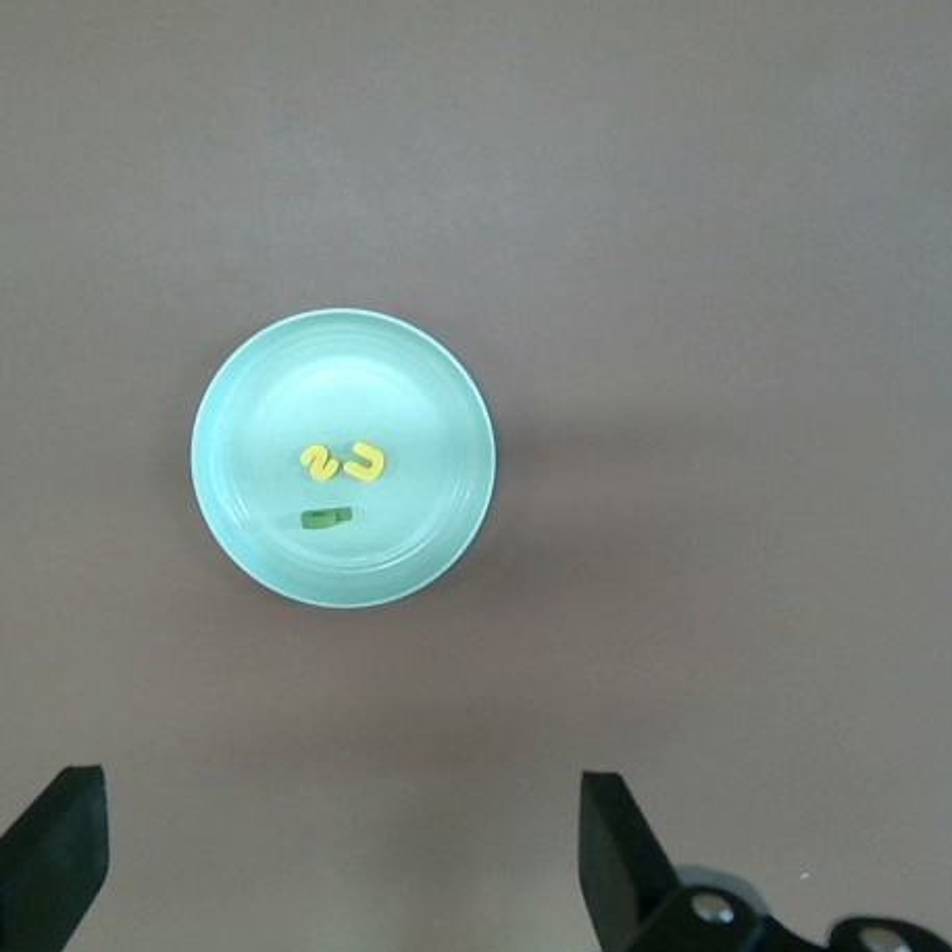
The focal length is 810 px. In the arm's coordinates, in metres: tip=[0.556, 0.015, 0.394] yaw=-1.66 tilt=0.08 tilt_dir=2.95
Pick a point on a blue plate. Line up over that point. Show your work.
Blue plate: pixel (332, 521)
Where the gripper would land: (388, 473)
Error right in the picture ≈ -0.039 m
Error up in the picture ≈ -0.034 m
Picture right, in the arm's axes = (cos(yaw), sin(yaw)) = (cos(-1.66), sin(-1.66)) = (-0.089, -0.996)
Picture up, in the arm's axes = (-sin(yaw), cos(yaw)) = (0.996, -0.089)
Move = error right × picture right + error up × picture up = -0.039 × (-0.089, -0.996) + (-0.034) × (0.996, -0.089) = (-0.030, 0.042) m
Target = tip + move = (0.556, 0.015) + (-0.030, 0.042) = (0.526, 0.057) m
Length of the move = √((-0.030)² + 0.042²) = 0.052 m
Lined up to begin with (within 0.02 m)? 0.052 ≥ 0.02, so no
